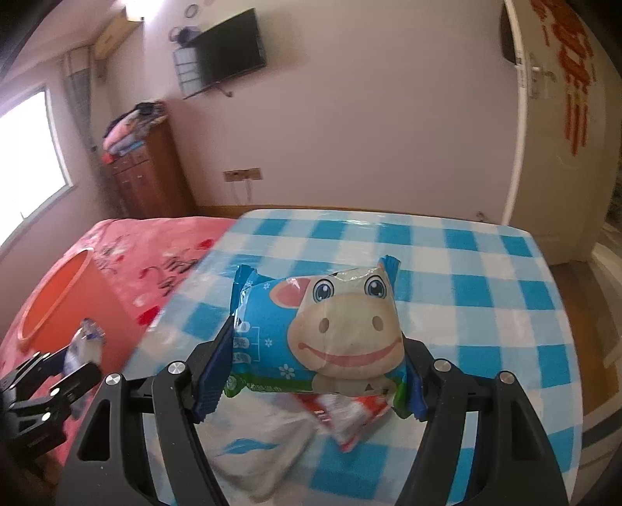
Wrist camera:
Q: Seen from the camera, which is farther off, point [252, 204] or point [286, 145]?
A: Between point [252, 204] and point [286, 145], the more distant from the lens is point [252, 204].
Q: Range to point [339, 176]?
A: Looking through the camera, point [339, 176] is about 1.42 metres away.
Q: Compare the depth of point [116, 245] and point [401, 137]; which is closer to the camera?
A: Between point [401, 137] and point [116, 245], the nearer to the camera turns out to be point [116, 245].
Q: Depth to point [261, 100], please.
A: From the lens, point [261, 100] is about 1.22 metres away.
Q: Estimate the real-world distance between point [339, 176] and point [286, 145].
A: Point [286, 145] lies at a distance from point [339, 176] of about 0.39 metres.
